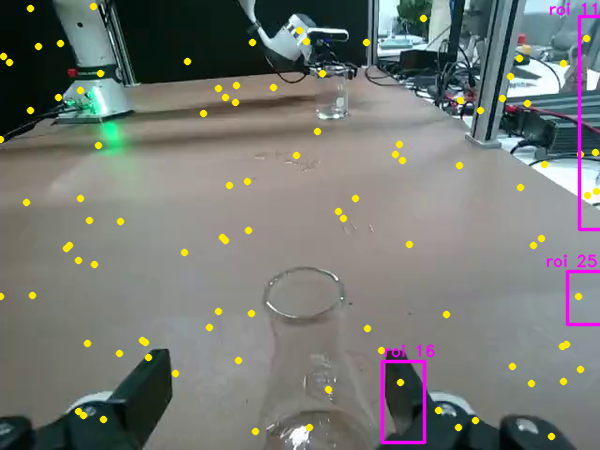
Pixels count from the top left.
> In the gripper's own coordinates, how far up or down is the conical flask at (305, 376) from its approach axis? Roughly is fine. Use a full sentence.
From the hand camera's perspective, the conical flask at (305, 376) is offset from the gripper centerline by 0.08 m down.
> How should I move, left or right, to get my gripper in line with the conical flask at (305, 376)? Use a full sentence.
From the hand's current position, the conical flask at (305, 376) is to the right.
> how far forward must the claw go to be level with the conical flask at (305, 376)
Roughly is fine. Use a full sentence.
Projected onto the approach axis, the distance from the fingertips to the conical flask at (305, 376) comes to 0.12 m.
